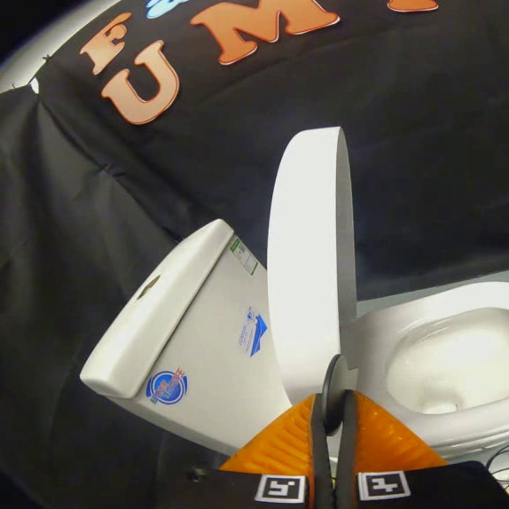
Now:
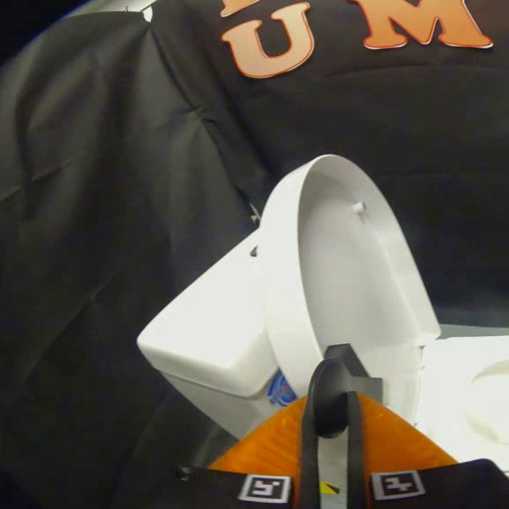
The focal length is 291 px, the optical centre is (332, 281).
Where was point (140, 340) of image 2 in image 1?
[84, 378]
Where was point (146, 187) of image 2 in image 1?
[87, 251]
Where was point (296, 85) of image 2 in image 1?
[179, 119]
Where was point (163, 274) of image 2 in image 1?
hidden
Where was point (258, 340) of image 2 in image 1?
[126, 362]
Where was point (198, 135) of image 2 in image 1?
[114, 191]
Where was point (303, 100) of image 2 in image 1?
[189, 131]
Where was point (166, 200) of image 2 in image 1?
[107, 257]
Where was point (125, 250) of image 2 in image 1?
[89, 310]
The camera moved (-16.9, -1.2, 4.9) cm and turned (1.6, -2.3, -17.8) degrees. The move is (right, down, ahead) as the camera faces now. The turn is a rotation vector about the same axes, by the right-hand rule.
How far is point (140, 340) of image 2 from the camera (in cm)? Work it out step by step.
Same point in image 1: (84, 378)
Lens distortion: too large to triangulate
Depth ~ 20.2 cm
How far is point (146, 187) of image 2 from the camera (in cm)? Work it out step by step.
Same point in image 1: (87, 251)
Lens distortion: too large to triangulate
Depth ~ 70.9 cm
